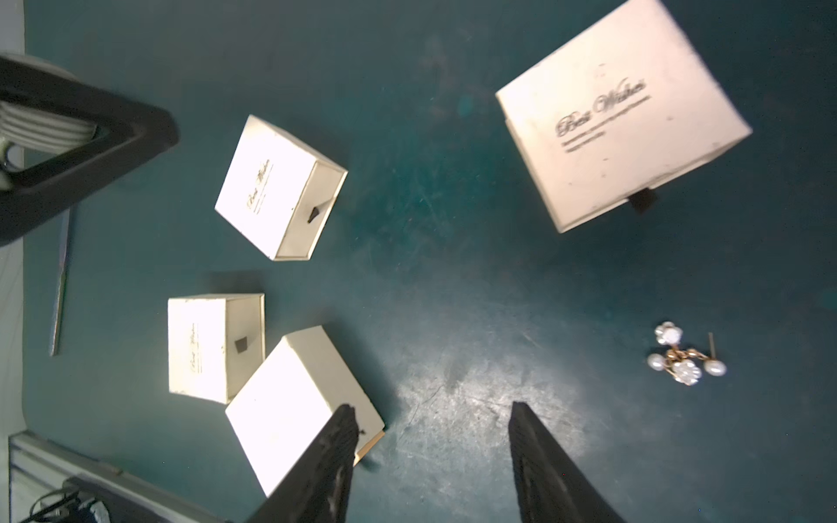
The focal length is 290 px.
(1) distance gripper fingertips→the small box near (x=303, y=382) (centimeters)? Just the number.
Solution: 14.1
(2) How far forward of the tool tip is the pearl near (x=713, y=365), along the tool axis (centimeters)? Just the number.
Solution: 4.8
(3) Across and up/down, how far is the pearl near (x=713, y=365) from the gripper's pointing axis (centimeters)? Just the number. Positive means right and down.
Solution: 14.7, 2.4
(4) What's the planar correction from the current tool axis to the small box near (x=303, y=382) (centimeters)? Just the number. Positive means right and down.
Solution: -8.3, 7.7
